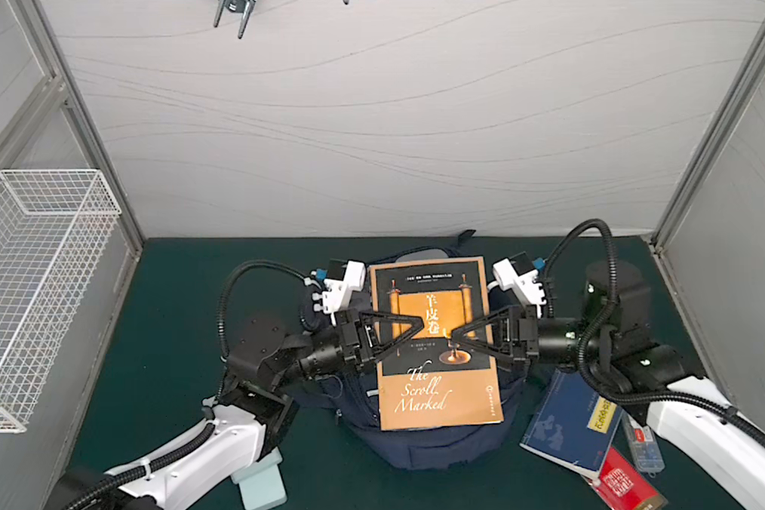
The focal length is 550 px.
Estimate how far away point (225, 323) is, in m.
0.599
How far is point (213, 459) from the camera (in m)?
0.539
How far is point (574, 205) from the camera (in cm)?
121.8
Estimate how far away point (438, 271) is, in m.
0.704
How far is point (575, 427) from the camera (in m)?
0.936
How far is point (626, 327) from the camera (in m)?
0.600
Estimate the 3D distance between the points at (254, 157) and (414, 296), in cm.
56.8
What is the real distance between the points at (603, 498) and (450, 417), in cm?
38.7
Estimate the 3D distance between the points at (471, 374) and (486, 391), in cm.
2.7
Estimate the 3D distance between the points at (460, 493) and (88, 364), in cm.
74.9
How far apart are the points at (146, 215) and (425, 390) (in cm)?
84.0
